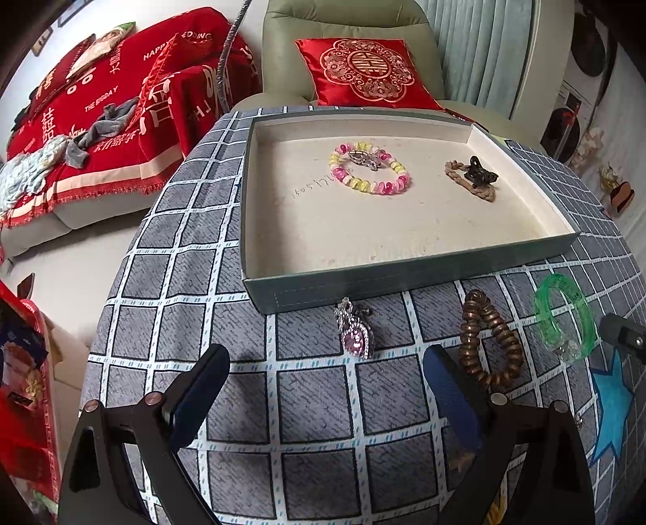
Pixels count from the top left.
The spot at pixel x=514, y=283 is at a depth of 15 centimetres.
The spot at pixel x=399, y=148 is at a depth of 24 centimetres.
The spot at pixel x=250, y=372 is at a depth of 12 centimetres.
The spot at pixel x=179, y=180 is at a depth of 21 centimetres.
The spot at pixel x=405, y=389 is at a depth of 11 centimetres.
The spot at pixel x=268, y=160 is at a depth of 22 centimetres.
